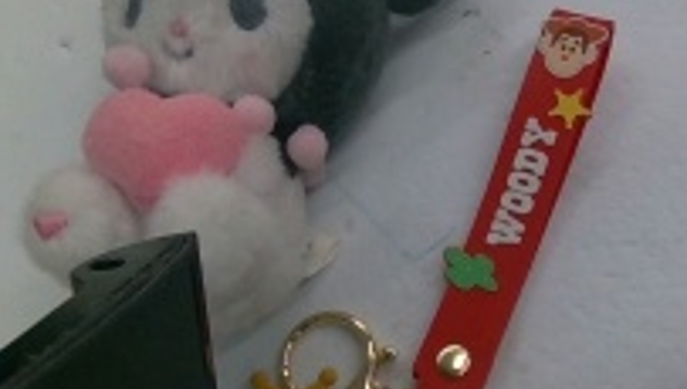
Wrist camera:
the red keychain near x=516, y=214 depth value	175 millimeters
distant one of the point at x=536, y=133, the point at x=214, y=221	the point at x=536, y=133
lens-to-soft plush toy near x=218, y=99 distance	164 millimeters
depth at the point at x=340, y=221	193 millimeters
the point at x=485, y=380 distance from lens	164 millimeters
